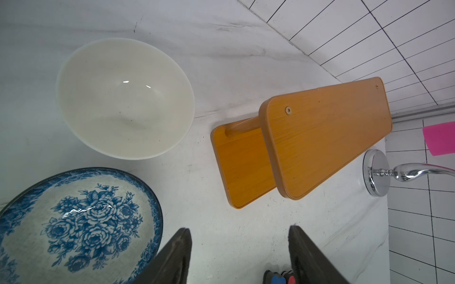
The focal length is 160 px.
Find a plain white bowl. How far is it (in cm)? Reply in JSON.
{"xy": [125, 96], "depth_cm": 20.9}
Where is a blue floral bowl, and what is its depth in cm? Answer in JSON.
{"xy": [81, 227], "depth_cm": 17.0}
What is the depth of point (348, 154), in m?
0.200
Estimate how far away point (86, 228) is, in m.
0.173
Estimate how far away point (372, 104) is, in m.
0.252
